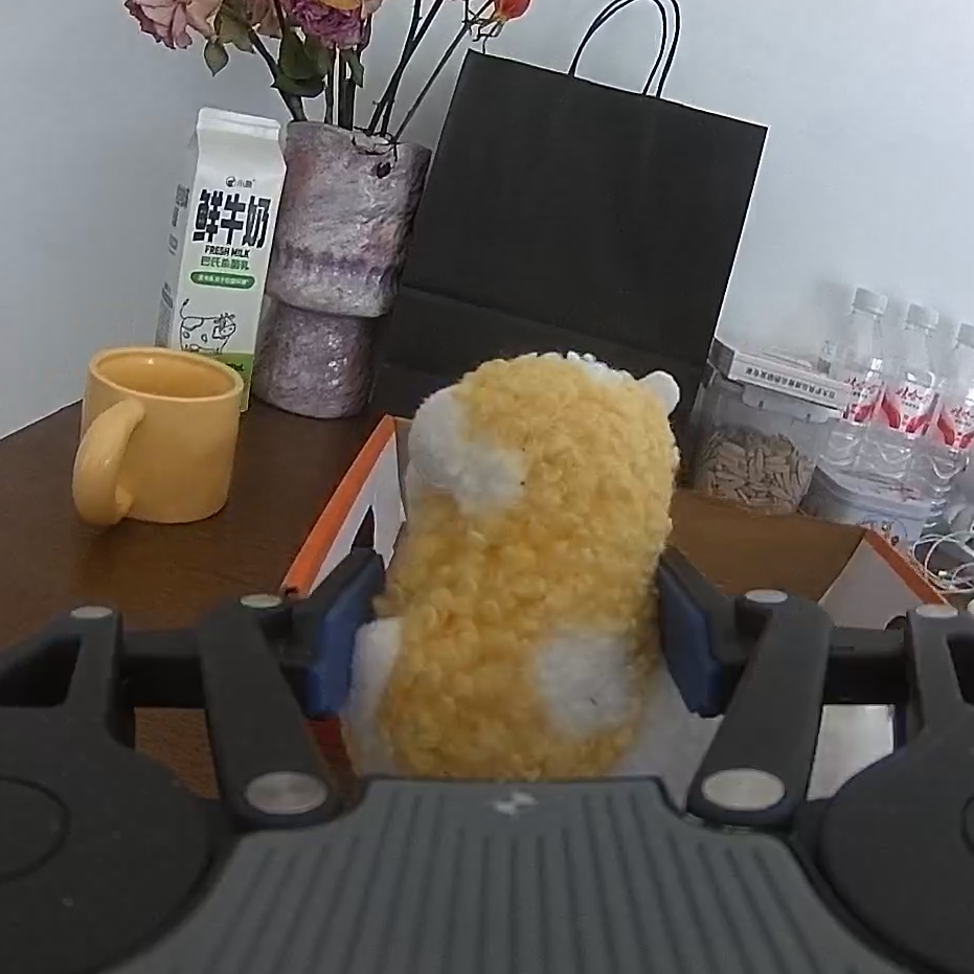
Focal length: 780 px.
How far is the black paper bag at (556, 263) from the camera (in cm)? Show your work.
Physical size ≈ 25.4 cm
Edge pixels: (412, 228), (722, 303)
Apparent size = sqrt((722 - 412)^2 + (303 - 228)^2) = 319 px
Depth = focal length * physical size / apparent size = 780 * 25.4 / 319 = 62.1 cm
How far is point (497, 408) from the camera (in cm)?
14.2
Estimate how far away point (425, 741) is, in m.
0.113
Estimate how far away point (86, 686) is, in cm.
7.4
